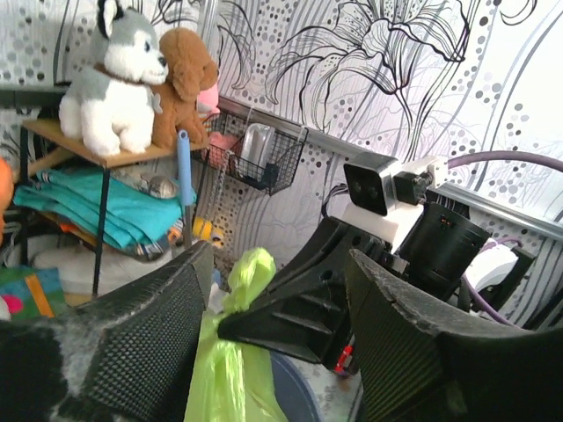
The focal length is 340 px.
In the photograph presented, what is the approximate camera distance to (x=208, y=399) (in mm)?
209

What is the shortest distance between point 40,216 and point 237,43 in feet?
2.06

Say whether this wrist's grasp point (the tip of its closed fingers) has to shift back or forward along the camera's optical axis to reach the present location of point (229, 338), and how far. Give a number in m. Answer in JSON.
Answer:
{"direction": "forward", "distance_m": 0.068}

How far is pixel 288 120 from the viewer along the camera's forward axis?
34.96 inches

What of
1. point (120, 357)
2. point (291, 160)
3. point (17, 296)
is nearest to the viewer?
point (120, 357)

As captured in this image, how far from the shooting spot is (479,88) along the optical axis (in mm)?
697

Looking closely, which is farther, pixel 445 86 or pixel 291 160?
pixel 291 160

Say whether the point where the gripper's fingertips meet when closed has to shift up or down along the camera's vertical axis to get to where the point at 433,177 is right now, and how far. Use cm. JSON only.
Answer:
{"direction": "up", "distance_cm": 4.5}

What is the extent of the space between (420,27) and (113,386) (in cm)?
84.5

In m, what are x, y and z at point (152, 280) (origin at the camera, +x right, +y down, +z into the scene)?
(-0.038, 0.019, 0.100)

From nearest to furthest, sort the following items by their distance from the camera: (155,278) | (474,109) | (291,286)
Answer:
(155,278) < (291,286) < (474,109)

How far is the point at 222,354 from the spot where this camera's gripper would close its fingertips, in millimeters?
106

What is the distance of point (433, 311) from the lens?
0.08 meters

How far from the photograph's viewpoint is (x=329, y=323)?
24.1 centimetres

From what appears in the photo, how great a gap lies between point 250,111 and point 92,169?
414 millimetres

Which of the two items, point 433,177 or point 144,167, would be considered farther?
point 144,167

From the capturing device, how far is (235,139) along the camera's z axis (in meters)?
0.89

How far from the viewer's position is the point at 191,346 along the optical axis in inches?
4.80

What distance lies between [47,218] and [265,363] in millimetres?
582

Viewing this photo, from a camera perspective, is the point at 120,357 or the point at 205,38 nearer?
the point at 120,357

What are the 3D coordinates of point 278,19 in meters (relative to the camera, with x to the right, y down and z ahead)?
(-0.008, -0.488, 0.843)

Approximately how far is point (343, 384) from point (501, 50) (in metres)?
0.76

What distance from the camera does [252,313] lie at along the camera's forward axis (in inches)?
8.57

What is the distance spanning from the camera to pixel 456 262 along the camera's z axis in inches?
11.48

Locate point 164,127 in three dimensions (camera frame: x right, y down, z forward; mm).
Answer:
(-227, -173, 666)

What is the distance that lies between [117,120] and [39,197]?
22.8cm

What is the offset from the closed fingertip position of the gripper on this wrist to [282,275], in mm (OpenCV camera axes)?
(3, 27, 97)
